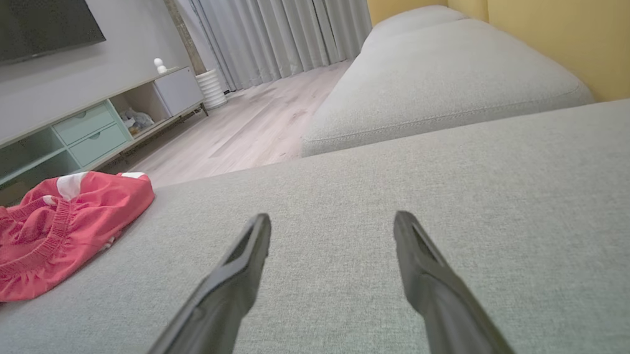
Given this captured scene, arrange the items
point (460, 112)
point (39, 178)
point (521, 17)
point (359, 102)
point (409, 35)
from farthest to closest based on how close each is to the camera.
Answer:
point (39, 178)
point (409, 35)
point (521, 17)
point (359, 102)
point (460, 112)

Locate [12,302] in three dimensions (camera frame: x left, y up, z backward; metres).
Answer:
(0.362, -0.149, -0.354)

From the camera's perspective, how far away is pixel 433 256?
8.1cm

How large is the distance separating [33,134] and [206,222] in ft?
7.276

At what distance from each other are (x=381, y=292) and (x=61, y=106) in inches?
110.38

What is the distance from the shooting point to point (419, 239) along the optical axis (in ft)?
0.287

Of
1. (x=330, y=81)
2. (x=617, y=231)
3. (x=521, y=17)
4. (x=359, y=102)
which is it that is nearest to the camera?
(x=617, y=231)

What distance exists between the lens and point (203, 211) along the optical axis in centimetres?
38.8

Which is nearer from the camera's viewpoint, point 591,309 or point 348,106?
point 591,309

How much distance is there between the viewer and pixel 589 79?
22.20 inches

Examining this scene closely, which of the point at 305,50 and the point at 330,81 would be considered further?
the point at 305,50

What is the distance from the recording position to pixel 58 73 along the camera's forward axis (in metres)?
2.247

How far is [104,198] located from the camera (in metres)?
0.423

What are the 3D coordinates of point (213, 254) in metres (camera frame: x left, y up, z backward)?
(0.097, -0.075, -0.295)

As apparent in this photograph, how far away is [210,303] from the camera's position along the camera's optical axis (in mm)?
73

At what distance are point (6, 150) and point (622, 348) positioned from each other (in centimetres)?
262.8

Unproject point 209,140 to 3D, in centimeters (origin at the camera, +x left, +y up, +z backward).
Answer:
(78.1, 26.9, -232.7)

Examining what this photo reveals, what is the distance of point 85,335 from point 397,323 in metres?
0.268

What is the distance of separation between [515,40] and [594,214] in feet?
2.595

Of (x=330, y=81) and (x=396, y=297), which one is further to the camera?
(x=330, y=81)

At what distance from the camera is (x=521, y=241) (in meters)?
0.196

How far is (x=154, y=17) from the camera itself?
317.1 centimetres

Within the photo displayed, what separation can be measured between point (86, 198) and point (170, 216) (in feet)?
0.424
